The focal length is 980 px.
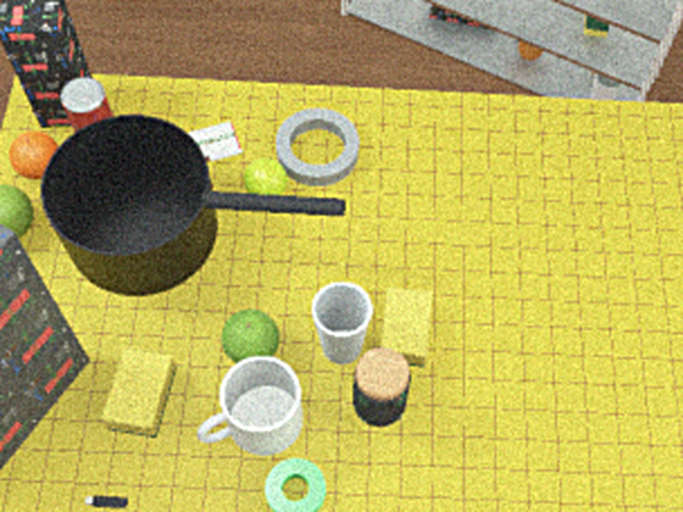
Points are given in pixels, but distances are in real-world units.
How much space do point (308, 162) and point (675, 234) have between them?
0.501m

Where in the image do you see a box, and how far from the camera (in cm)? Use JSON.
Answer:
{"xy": [41, 50], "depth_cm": 122.9}

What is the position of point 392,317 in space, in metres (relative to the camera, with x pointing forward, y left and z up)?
(1.190, -0.062, -0.075)

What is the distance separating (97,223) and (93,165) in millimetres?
76

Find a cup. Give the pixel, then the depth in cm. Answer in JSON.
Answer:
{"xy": [342, 315], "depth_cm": 118.8}

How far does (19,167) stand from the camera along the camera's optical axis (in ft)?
4.222

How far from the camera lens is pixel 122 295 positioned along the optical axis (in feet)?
4.083

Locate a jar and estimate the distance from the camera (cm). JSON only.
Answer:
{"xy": [380, 387], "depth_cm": 107.7}

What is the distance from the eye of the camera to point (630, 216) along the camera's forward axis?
4.273 feet

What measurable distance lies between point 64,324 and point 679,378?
73.5 centimetres

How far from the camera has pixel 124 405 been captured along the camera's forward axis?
113.6 centimetres

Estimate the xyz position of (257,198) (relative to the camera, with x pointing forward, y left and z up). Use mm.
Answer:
(1166, 99, 68)

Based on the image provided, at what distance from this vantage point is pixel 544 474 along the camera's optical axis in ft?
3.722

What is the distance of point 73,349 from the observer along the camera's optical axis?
1.148 m

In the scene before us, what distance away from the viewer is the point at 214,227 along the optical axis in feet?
4.139

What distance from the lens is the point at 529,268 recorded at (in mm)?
1265

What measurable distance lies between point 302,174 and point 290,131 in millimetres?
71
